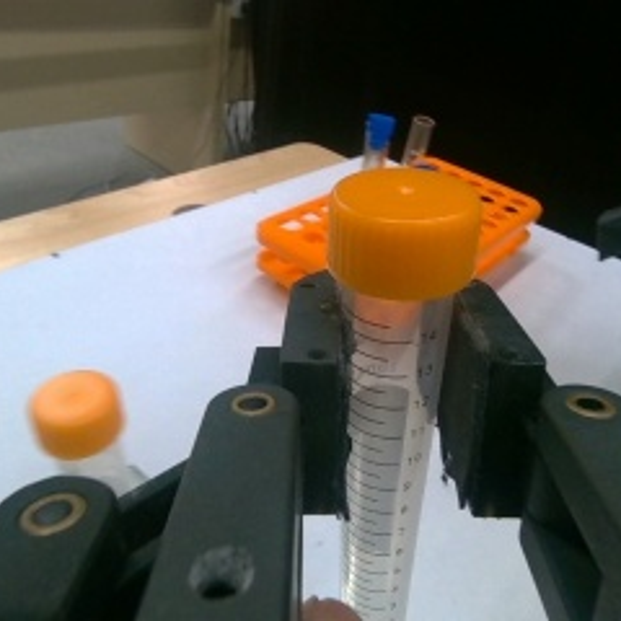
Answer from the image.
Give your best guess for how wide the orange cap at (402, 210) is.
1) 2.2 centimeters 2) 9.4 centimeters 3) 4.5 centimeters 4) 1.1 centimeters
1

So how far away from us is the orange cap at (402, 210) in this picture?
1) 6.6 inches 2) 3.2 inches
2

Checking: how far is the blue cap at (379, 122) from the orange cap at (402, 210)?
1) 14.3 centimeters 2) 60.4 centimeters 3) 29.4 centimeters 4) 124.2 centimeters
3

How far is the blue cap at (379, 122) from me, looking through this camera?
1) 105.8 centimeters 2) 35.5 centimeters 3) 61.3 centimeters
2

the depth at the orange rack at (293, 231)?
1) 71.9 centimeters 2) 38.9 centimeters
2

